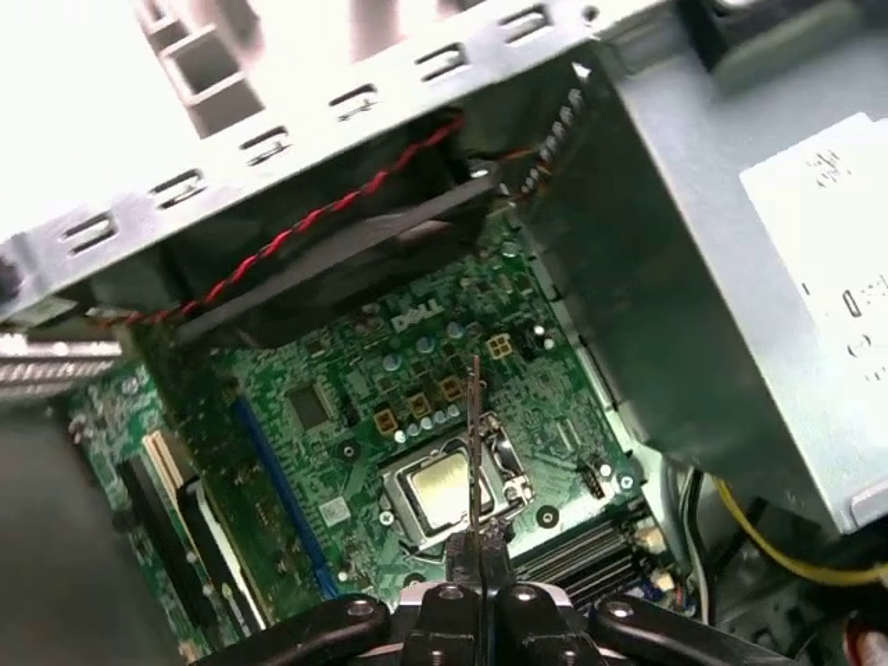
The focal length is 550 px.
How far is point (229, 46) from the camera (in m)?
0.290
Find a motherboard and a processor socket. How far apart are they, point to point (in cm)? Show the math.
Motherboard: at (292, 475), depth ~ 27.7 cm
Processor socket: at (426, 479), depth ~ 27.3 cm
Gap across the image ~ 6.8 cm
Depth gap = 27.7 - 27.3 = 0.4 cm
Straight-line distance = sqrt(gap across the image**2 + depth gap**2) = sqrt(6.8**2 + 0.4**2) = 6.8 cm
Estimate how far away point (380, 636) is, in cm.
10.3
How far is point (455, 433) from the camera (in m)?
0.275
